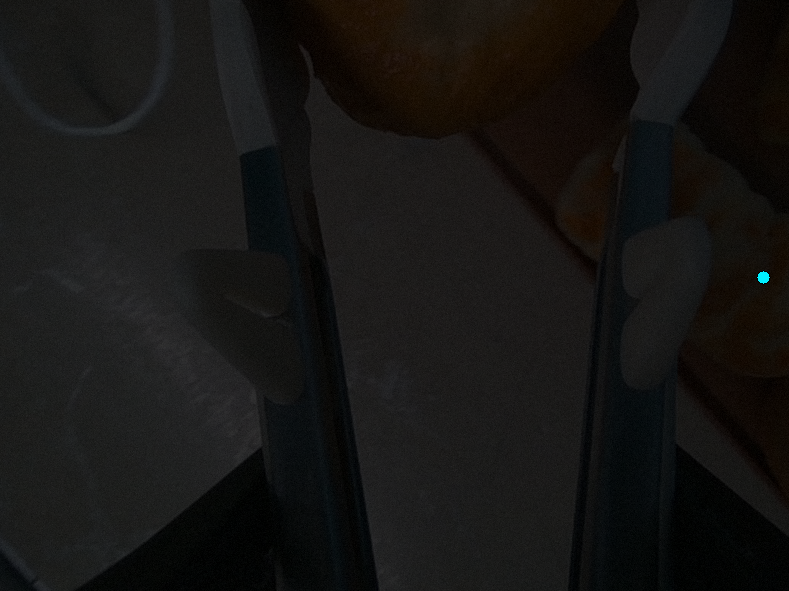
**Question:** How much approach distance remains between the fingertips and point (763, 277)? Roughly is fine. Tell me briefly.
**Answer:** Estimated 0.11 m.

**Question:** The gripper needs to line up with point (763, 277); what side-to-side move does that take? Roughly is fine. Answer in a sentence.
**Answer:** I'd say 0.10 m to the right.

